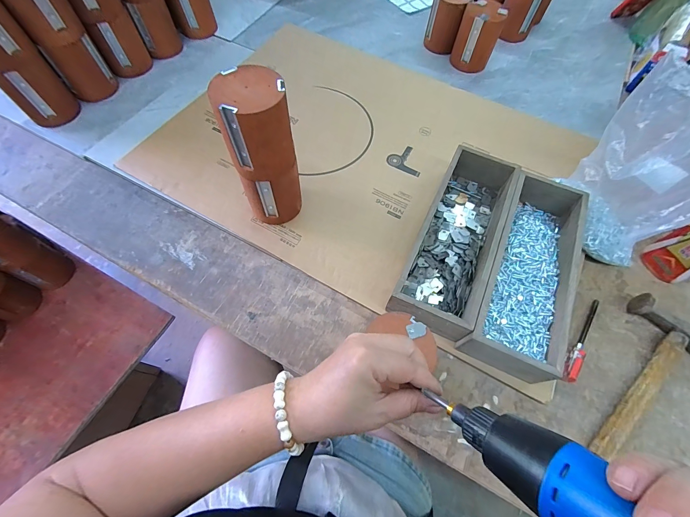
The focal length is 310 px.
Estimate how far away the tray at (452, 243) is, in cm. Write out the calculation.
Edges: (506, 162), (430, 331)
Real size ≈ 26.8 cm
Apparent size = √((506 − 430)² + (331 − 162)²) = 185 px
Depth = focal length × real size ÷ apparent size = 310 × 26.8 ÷ 185 = 44.9 cm
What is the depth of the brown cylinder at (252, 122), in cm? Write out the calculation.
Edges: (238, 66), (279, 174)
Real size ≈ 13.4 cm
Apparent size = √((279 − 238)² + (174 − 66)²) = 116 px
Depth = focal length × real size ÷ apparent size = 310 × 13.4 ÷ 116 = 35.8 cm
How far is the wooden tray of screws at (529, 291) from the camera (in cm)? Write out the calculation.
Edges: (575, 189), (507, 374)
Real size ≈ 27.2 cm
Apparent size = √((575 − 507)² + (374 − 189)²) = 197 px
Depth = focal length × real size ÷ apparent size = 310 × 27.2 ÷ 197 = 42.8 cm
